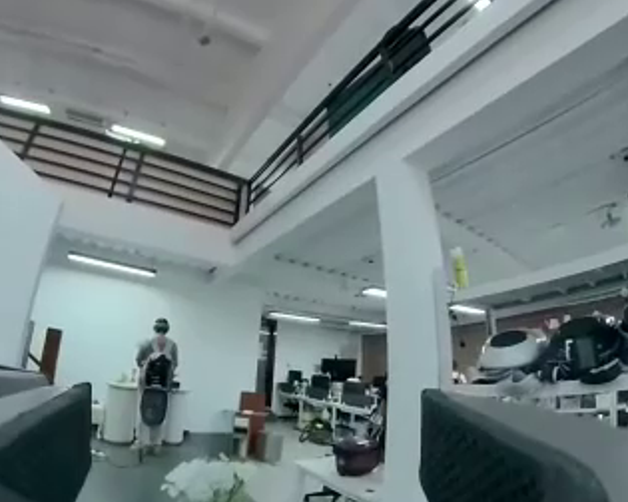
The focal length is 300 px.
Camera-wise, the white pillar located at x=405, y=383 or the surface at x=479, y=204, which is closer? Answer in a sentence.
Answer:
The white pillar located at x=405, y=383 is closest.
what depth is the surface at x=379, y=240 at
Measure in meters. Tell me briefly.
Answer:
3.37 metres from the camera.
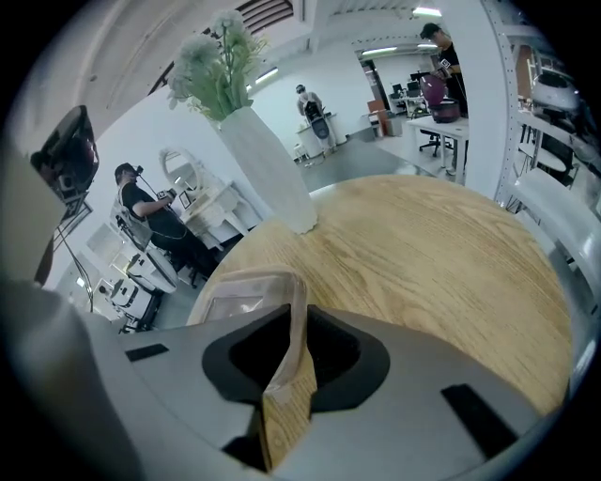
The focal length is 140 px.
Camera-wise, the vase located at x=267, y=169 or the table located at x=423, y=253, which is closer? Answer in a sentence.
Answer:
The table is closest.
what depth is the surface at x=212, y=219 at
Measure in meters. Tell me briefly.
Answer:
1.27 metres from the camera.
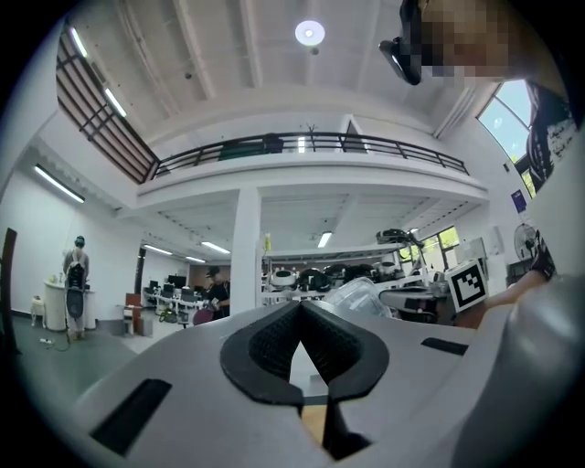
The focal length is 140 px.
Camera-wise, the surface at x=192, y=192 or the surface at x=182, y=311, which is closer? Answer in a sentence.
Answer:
The surface at x=192, y=192 is closest.
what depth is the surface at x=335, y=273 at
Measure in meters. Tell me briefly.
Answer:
1.42 metres from the camera.
